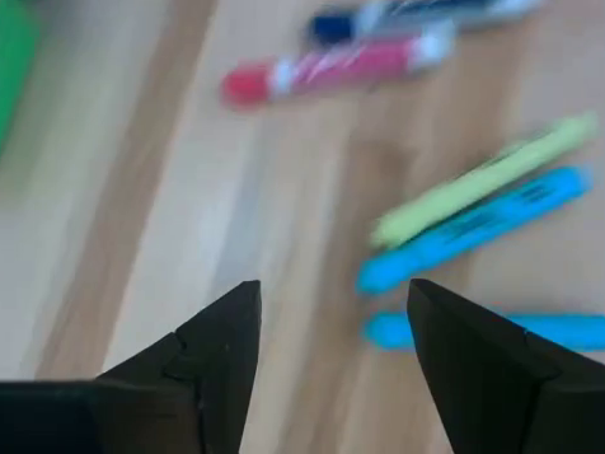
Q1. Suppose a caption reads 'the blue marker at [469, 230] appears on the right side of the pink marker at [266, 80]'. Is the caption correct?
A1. yes

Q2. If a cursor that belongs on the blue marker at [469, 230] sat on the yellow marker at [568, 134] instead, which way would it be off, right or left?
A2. right

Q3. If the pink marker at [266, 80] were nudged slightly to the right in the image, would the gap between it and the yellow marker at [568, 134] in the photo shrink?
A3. yes

